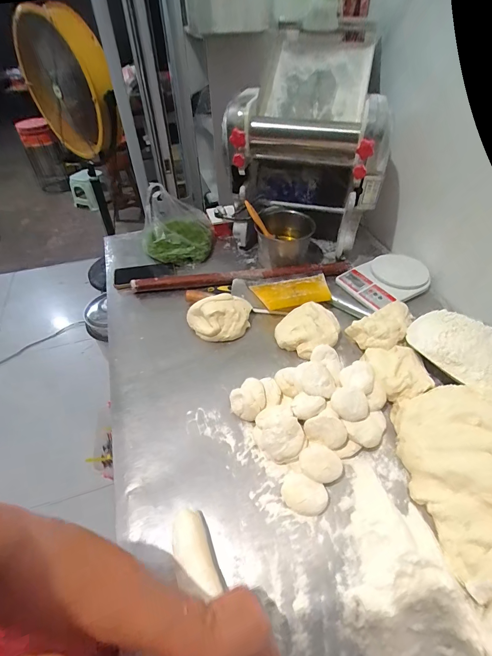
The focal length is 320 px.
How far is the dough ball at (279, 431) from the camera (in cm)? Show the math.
Opposite edges: (280, 405), (280, 464)
Actual size: about 9.7 cm
Size in pixels = 464 - 405 = 59 px
Depth = focal length * actual size / size in pixels = 320 * 9.7 / 59 = 52.6 cm
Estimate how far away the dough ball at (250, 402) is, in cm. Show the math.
Opposite edges: (250, 377), (250, 422)
Actual size: about 8.1 cm
Size in pixels = 422 - 377 = 45 px
Depth = focal length * actual size / size in pixels = 320 * 8.1 / 45 = 57.6 cm
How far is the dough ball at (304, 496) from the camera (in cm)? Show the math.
Opposite edges: (282, 484), (326, 508)
Actual size: about 7.5 cm
Size in pixels = sqrt((326 - 282)^2 + (508 - 484)^2) = 50 px
Depth = focal length * actual size / size in pixels = 320 * 7.5 / 50 = 48.0 cm
